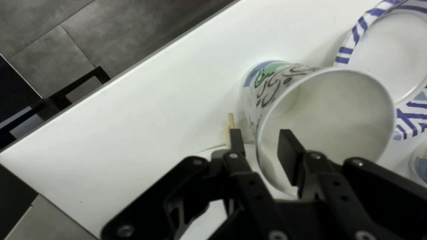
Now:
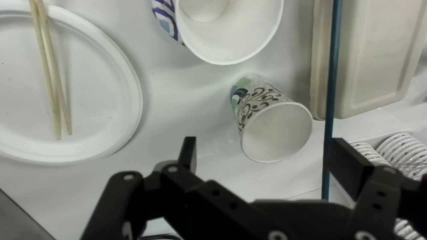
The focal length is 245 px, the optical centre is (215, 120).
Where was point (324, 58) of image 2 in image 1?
out of view
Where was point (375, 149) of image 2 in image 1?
out of view
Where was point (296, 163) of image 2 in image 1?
out of view
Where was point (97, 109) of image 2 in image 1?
hidden
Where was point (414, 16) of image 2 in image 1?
out of view
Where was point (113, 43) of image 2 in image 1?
hidden
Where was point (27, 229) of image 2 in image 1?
out of view
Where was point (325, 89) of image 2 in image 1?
out of view
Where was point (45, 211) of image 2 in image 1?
out of view
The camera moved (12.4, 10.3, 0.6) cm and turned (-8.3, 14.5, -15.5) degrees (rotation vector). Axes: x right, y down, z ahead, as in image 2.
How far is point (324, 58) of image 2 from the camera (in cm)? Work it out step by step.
Same point in image 1: out of view, so can't triangulate
Estimated depth ≈ 31.2 cm
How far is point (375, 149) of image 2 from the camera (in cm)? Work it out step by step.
Same point in image 1: out of view, so can't triangulate
Estimated depth ≈ 52.8 cm
